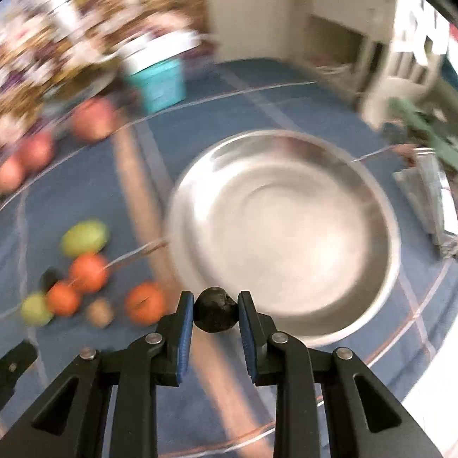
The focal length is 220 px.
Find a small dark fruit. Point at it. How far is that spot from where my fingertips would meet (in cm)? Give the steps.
Where the fingertips would meet: at (215, 301), depth ≈ 12.9 cm
Small dark fruit: at (215, 314), depth ≈ 10.7 cm
Forward = object depth - fingertip depth = 10.7 - 12.9 = -2.2 cm
Right of the fingertips ≈ 0.0 cm
Down from the fingertips ≈ 0.1 cm
Straight-line distance = √(forward² + right² + down²) = √((-2.2)² + 0.0² + 0.1²) = 2.2 cm
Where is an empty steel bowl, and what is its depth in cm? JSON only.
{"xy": [285, 233], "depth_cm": 22.3}
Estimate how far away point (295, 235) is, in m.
0.22
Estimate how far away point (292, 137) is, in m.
0.23
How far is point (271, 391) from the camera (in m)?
0.16
